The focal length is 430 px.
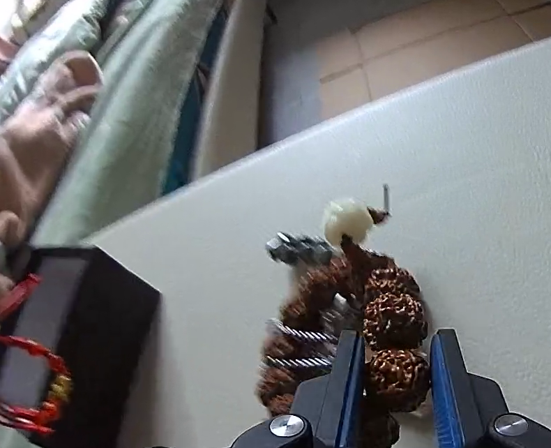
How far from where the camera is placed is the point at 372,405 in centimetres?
10.3

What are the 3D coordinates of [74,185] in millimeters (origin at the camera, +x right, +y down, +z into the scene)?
(-244, -45, 473)

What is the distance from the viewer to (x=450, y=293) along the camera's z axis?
0.168m

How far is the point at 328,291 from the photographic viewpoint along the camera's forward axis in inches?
5.48

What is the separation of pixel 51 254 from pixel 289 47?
122.1 cm

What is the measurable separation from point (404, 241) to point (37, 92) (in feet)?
2.257

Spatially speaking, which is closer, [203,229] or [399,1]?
[203,229]

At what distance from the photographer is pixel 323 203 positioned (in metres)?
0.238

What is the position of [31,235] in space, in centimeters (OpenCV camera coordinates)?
(-30.3, 1.1, 46.5)

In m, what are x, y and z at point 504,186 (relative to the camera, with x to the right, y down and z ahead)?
(0.106, -0.018, 0.180)

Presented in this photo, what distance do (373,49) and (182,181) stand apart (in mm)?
742

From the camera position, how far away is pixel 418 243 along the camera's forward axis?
0.625 feet

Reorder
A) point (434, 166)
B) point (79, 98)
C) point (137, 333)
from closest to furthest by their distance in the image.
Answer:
point (434, 166) → point (137, 333) → point (79, 98)

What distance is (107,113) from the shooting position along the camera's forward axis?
22.02 inches

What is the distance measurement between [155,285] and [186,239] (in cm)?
3.7

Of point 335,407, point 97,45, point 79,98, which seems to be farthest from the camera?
point 97,45

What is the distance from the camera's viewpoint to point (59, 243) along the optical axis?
0.410 m

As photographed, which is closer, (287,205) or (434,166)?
(434,166)

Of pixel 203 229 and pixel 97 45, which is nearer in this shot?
pixel 203 229

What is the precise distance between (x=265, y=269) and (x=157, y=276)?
0.300ft

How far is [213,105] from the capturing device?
79.2 centimetres

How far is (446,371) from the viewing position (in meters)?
0.088

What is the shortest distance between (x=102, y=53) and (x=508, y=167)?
0.801 metres
